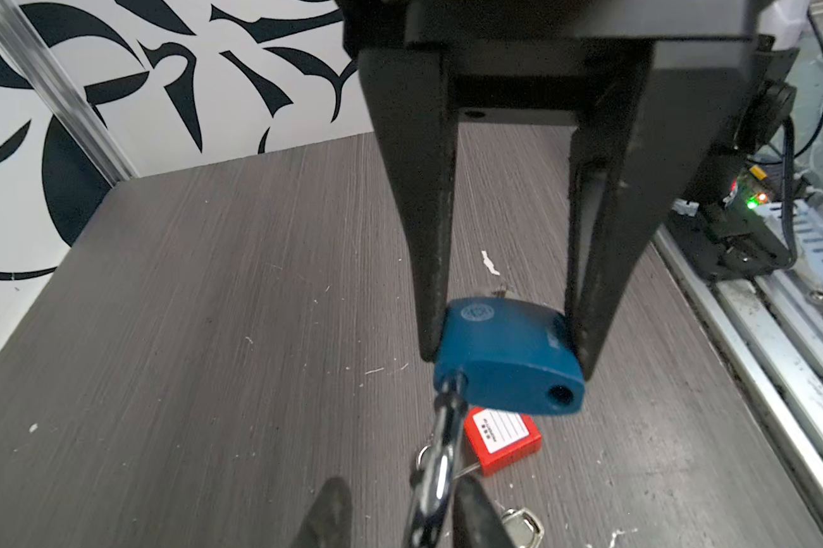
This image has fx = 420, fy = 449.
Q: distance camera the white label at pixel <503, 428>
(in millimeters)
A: 296 millimeters from the camera.
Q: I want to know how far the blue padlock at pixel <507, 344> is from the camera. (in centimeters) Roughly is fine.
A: That's 11 centimeters.
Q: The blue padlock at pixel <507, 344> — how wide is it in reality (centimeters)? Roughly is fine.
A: Around 4 centimeters, I'd say.
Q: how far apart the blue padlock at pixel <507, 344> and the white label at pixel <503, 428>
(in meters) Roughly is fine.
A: About 0.21 meters.
